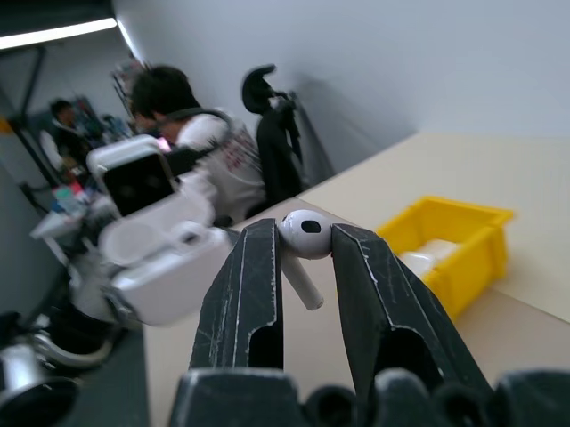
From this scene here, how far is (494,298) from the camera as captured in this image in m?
0.360

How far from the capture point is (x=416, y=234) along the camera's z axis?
17.20 inches

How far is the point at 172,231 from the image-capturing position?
16.5cm

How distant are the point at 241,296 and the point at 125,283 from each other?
0.106 meters

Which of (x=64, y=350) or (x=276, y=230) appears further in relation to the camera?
(x=64, y=350)

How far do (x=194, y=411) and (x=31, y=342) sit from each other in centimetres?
35.9

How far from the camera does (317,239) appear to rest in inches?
3.85

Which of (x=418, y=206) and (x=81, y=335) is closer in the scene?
(x=81, y=335)

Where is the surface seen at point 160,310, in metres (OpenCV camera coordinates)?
(-0.053, 0.043, 0.157)

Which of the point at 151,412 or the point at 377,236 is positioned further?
the point at 151,412

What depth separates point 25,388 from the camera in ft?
1.031

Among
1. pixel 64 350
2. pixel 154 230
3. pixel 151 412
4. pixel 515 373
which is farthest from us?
pixel 151 412

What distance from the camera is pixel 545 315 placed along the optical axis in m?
0.328

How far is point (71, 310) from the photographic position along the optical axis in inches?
12.41

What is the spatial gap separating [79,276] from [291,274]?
10.74 inches

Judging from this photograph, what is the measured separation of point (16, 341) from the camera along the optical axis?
0.328 meters

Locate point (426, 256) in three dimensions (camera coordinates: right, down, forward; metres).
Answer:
(0.171, 0.051, 0.412)

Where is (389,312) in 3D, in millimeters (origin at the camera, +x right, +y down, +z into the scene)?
(19, 17, 61)

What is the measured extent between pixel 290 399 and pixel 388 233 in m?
0.389

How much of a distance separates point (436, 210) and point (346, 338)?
40.2cm

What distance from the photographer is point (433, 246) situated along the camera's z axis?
43.1 centimetres

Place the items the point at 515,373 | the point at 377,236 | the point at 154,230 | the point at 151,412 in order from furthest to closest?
the point at 151,412 > the point at 154,230 > the point at 377,236 > the point at 515,373

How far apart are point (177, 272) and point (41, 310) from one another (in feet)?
0.851
